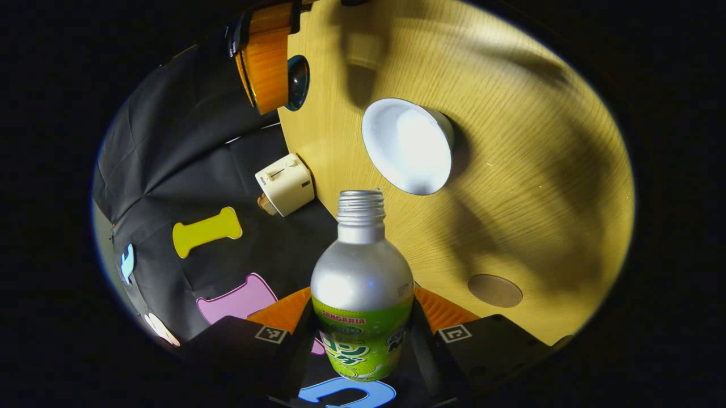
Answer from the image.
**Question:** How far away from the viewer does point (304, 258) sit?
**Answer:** 555 millimeters

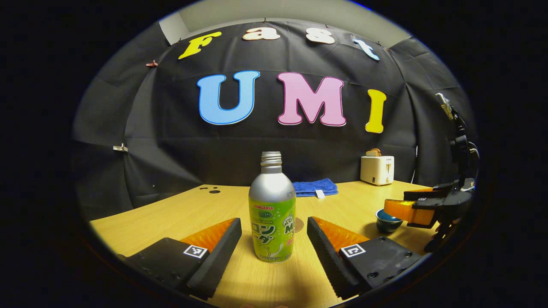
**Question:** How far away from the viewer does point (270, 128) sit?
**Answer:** 614 millimeters

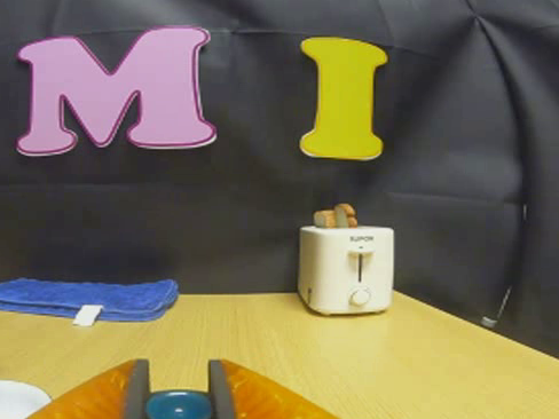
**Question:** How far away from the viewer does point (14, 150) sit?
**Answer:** 491 millimeters

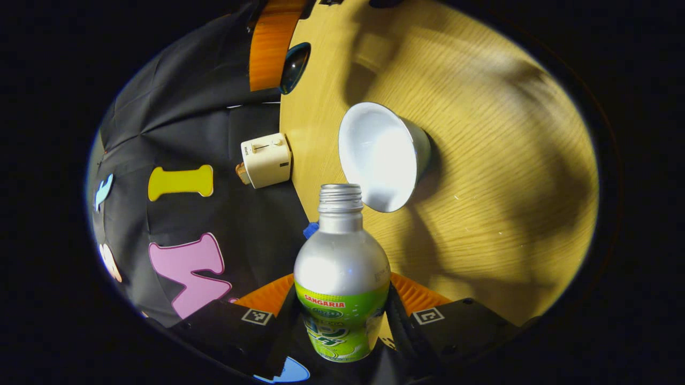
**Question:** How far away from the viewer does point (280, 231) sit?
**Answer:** 551 millimeters

